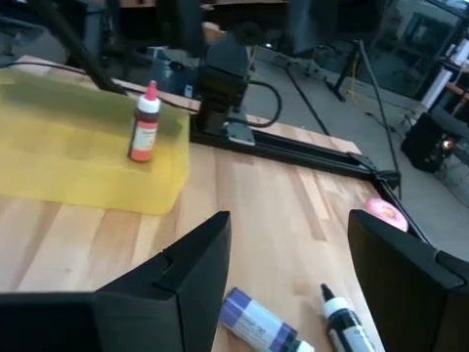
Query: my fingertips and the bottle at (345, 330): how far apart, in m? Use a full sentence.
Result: Measured from the fingertips, the bottle at (345, 330) is 0.266 metres away.
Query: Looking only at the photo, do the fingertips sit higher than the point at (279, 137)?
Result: No.
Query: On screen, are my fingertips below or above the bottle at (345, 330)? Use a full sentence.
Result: In the picture, the fingertips are above the bottle at (345, 330).
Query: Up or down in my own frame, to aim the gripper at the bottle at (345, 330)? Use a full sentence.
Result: For pointing at the bottle at (345, 330), the required vertical shift in the end effector's frame is down.
